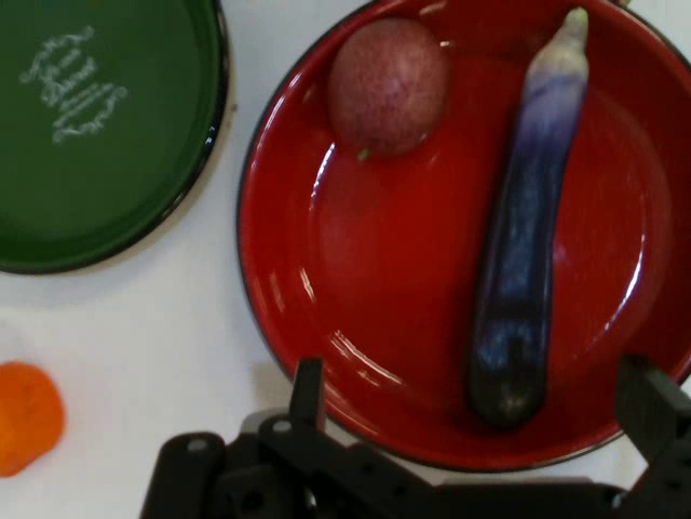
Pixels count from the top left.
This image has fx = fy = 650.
If you measured straight from the round dark-red fruit located at column 389, row 81 to the purple eggplant located at column 529, row 249 with a ruler, what would you get? Don't use digits.
Answer: Eleven centimetres
Say which is nearer to the lens: the small orange fruit located at column 27, row 415 or the round dark-red fruit located at column 389, row 81.
Answer: The round dark-red fruit
Give me the depth of the purple eggplant located at column 529, row 249. Don't use digits.
Answer: Thirty-two centimetres
depth of the red plate located at column 271, row 271
Don't use digits.
Answer: Thirty-five centimetres
Can you tell how far the green plate located at column 98, row 162 is from the camera? Don't use digits.
Answer: Thirty-nine centimetres
